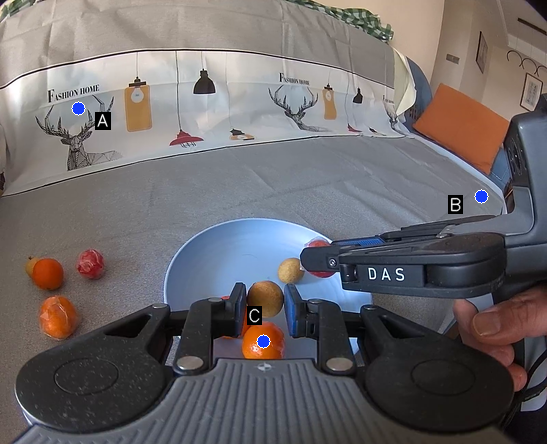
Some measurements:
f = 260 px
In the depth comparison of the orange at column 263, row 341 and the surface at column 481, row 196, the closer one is the orange at column 263, row 341.
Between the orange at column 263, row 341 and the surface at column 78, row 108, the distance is 578 millimeters.
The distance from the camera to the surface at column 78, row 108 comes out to 395 millimeters.
